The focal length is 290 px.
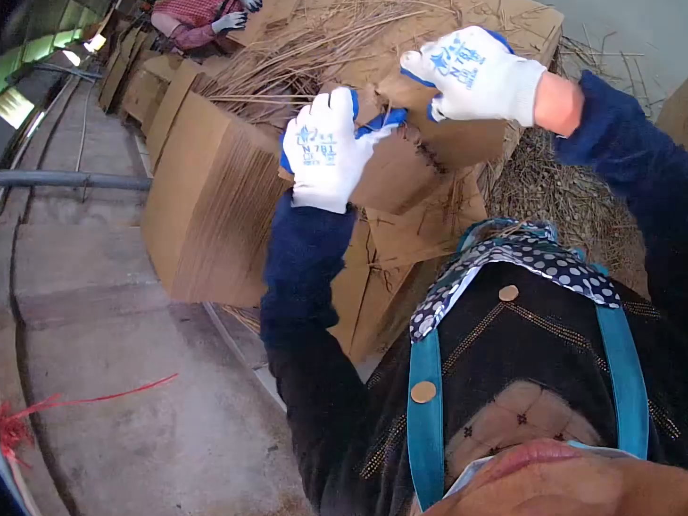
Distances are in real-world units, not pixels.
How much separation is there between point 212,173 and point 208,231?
16.5cm

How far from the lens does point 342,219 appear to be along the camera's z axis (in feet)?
1.065

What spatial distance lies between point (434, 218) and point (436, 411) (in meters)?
0.472

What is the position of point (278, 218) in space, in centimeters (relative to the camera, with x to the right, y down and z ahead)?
(-7.4, -4.4, 31.7)

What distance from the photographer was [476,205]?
1.842 feet

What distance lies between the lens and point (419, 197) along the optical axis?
1.866 ft

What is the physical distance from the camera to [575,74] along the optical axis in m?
0.798

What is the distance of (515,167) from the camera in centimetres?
104.5

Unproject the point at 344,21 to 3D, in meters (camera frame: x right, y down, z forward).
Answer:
(-0.035, -0.776, 0.721)

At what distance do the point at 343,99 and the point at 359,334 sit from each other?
609 millimetres

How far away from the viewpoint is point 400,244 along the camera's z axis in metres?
0.649

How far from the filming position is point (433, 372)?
0.726 ft

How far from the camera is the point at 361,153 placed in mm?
285

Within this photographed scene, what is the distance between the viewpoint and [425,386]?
8.25 inches

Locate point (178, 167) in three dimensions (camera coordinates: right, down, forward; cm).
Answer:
(-42.0, -22.0, 61.2)

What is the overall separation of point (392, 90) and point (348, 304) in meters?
0.582
